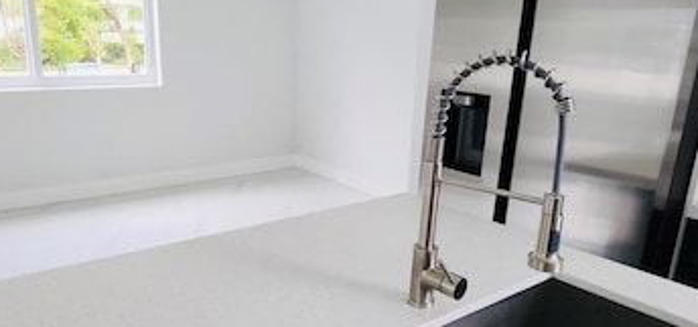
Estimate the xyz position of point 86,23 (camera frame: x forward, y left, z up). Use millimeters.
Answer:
(4032, 2050, 1084)

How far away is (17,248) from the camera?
3.09 metres

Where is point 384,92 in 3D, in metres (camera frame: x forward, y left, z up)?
(4.23, -0.27, 0.56)

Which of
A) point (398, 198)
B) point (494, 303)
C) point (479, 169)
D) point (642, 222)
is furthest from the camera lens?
point (479, 169)

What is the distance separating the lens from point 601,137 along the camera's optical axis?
1970mm

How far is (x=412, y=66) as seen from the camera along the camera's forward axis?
394 centimetres

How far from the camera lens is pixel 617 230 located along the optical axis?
1975mm

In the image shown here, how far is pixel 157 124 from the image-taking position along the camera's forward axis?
442 centimetres

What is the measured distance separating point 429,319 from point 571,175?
138cm

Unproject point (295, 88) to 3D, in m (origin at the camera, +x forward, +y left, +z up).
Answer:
(5.18, 0.54, 0.73)

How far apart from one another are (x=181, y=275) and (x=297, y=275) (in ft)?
0.76

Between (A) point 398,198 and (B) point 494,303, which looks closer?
(B) point 494,303

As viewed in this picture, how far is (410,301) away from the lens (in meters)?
0.95

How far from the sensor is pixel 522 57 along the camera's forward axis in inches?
34.9

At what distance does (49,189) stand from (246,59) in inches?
78.3

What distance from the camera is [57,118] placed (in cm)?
391

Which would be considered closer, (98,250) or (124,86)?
(98,250)

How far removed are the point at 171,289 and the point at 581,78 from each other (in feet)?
5.46

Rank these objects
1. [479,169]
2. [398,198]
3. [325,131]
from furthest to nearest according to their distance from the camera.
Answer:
[325,131] → [479,169] → [398,198]

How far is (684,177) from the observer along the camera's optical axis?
1.92 meters

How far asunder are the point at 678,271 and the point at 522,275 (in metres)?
1.21

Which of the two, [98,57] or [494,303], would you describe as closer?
[494,303]

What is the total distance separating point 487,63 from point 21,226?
3.59 meters
